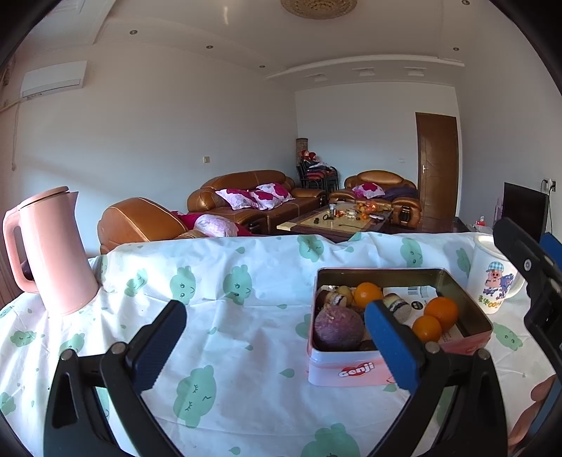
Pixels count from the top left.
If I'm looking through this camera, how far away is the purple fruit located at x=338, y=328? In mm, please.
roughly 162 mm
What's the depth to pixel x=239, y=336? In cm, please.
roughly 22.6 cm
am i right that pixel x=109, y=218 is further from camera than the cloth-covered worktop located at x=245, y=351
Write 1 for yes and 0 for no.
1
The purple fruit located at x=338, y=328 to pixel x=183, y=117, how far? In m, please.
roughly 2.920 m
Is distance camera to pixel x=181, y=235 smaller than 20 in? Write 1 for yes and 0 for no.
0
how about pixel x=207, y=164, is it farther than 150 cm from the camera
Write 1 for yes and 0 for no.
1
